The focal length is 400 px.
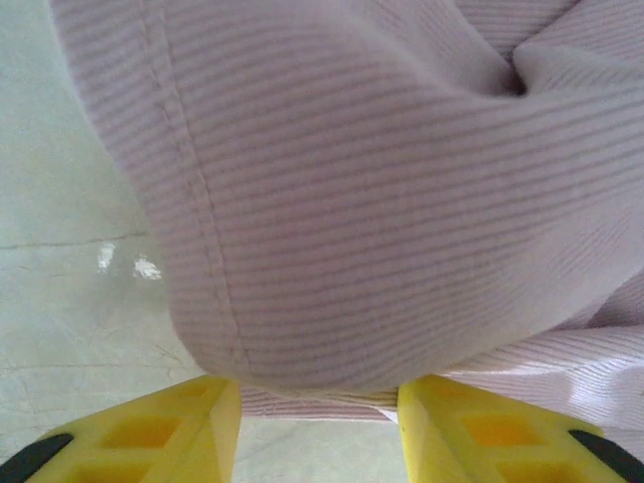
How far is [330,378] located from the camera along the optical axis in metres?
0.07

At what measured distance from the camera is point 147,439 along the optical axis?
7.1 cm

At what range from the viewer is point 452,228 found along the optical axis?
0.220 feet

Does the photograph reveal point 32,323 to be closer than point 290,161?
No

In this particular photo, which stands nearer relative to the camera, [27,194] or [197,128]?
[197,128]

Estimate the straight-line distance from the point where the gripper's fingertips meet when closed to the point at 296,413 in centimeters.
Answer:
3.0

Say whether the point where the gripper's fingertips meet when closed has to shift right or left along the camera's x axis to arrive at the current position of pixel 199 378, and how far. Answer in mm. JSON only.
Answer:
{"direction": "left", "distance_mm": 26}

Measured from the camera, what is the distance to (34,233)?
9.7 centimetres

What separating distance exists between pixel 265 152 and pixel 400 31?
1.50 inches

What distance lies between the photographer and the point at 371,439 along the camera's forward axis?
0.477ft

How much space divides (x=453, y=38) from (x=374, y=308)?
0.06 metres

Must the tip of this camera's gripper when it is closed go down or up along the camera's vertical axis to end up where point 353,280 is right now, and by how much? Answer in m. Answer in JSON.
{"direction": "up", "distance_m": 0.029}

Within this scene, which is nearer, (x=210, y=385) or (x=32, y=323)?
(x=210, y=385)

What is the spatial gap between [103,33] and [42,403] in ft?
0.35

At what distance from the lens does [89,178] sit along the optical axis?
0.308 ft

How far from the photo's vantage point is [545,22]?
92 millimetres

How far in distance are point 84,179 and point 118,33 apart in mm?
42

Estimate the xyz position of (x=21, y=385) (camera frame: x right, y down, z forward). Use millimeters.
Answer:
(-85, 41, 113)

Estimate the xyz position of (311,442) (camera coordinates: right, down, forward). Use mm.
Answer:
(-2, 71, 141)

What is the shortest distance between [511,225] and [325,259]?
3.3 centimetres

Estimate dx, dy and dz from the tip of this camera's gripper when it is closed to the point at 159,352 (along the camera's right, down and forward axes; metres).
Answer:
(-0.047, -0.003, 0.023)

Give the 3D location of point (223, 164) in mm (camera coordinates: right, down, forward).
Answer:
(-16, -13, 66)

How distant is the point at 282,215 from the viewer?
0.07 m

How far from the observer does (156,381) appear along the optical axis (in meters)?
0.12

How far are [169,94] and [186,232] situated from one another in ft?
0.08
